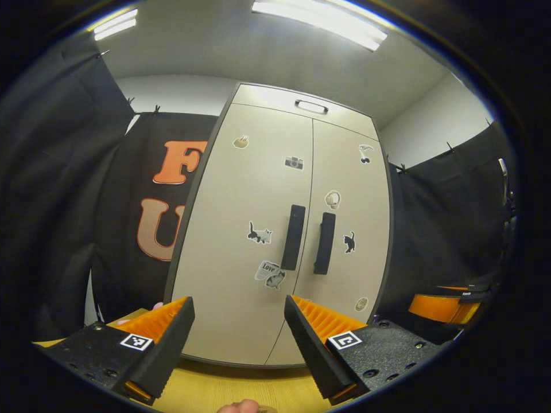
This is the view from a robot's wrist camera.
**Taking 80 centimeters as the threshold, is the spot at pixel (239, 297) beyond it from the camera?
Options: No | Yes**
No

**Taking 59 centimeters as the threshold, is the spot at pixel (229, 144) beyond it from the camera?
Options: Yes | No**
No

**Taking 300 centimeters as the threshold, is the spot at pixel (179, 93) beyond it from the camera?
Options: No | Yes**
No

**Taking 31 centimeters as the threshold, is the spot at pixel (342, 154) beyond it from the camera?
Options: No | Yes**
Yes

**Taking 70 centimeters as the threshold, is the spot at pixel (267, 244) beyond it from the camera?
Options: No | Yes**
No

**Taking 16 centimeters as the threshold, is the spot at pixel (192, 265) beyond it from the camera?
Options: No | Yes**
Yes

